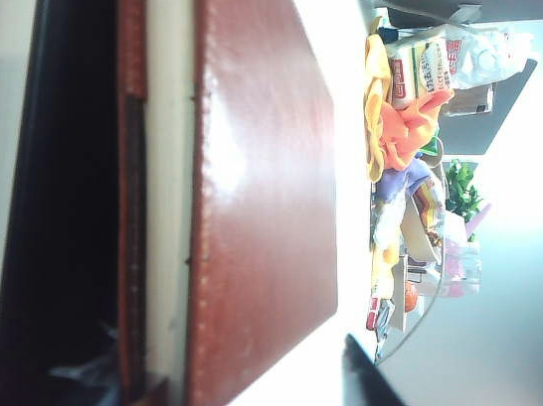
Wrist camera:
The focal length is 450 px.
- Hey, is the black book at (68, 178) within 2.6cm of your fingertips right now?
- no
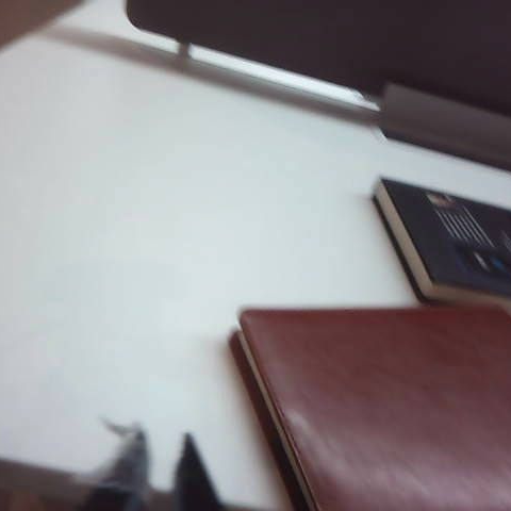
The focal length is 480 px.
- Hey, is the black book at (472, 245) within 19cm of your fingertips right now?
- no
